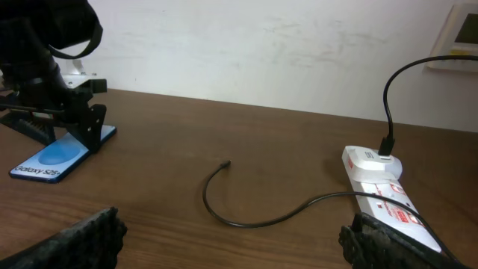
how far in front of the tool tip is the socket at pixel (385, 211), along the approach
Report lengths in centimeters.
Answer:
16.2 cm
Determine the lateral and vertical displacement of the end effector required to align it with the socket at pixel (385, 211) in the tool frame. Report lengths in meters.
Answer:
right 0.184 m and down 0.141 m
